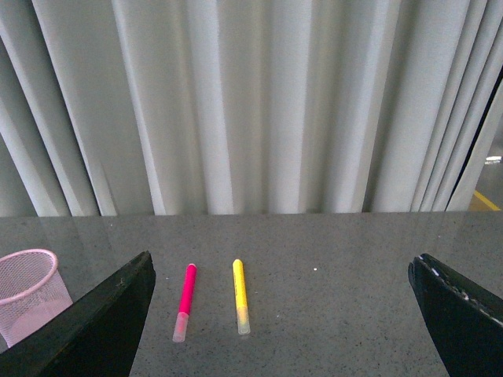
Query: Please tell me if, in the camera image, the end effector must shift up or down to be aimed at the cup at (34, 294).
Result: down
Query: The cup at (34, 294) left of the gripper? Yes or no?
Result: Yes
Query: Looking through the wrist camera, do I go up or down to face the pink pen at (185, 301) head-on?
Result: down
Query: How much left-right adjustment before the fingers are lined up with the pink pen at (185, 301) in cm?
Result: left: 10.2
Query: Along the approach vector, what's the offset from the TCP to the cup at (34, 294) in cm? Leave out the unit.
Result: 16.9
Query: What forward advance puts the fingertips level with the pink pen at (185, 301) in cm? Leave out the unit.
Result: 22.7
